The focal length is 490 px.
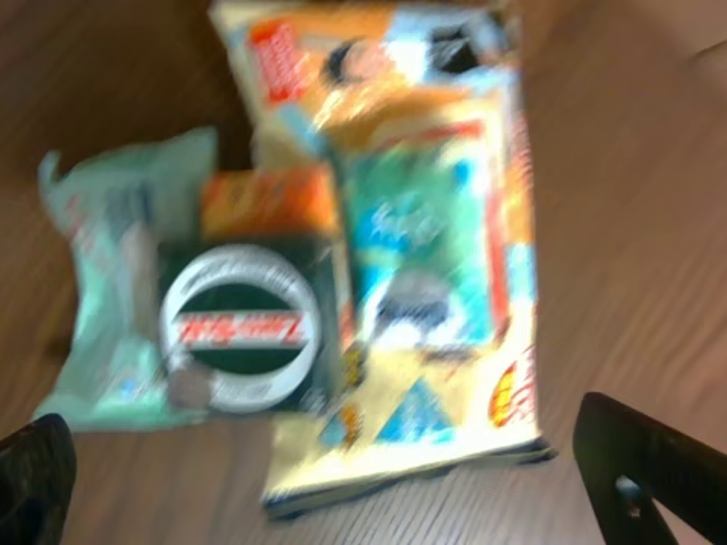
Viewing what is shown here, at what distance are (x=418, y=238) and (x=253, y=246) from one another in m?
0.062

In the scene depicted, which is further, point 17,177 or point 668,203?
point 668,203

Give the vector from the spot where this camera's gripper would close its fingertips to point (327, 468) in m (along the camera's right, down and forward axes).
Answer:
(-0.004, 0.041, 0.094)

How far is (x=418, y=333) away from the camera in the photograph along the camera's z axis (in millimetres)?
191

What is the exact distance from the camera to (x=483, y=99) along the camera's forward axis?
0.645 ft

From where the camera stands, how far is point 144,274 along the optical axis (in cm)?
16.8

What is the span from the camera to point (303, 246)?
0.561ft

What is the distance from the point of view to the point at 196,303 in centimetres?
16.4

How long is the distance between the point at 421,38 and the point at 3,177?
0.604 ft

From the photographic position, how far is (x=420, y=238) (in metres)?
0.189

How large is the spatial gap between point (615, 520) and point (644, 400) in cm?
22.2

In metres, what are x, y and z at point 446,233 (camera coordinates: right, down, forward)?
(0.031, -0.015, 0.190)

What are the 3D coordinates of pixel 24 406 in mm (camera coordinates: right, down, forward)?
(-145, 58, 195)

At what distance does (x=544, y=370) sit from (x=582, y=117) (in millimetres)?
137

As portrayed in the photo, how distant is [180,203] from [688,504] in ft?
0.555

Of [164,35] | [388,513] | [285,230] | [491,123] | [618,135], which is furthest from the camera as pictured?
[618,135]

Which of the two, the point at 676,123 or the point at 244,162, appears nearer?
the point at 244,162

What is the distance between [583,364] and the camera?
0.271 meters

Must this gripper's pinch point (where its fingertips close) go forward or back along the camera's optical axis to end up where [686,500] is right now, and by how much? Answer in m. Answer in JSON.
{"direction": "back", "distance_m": 0.025}

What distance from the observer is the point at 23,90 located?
0.654 ft

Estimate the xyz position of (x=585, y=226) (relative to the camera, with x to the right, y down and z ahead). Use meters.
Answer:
(0.117, -0.025, 0.275)

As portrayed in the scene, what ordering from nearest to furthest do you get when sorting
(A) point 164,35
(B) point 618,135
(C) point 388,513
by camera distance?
(A) point 164,35 < (C) point 388,513 < (B) point 618,135

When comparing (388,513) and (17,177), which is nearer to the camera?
(17,177)

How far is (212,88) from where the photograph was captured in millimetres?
222

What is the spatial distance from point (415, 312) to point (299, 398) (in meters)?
0.054

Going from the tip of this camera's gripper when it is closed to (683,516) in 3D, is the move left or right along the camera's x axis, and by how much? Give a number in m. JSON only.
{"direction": "right", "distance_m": 0.053}

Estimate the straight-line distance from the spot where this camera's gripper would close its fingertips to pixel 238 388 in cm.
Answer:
8.1
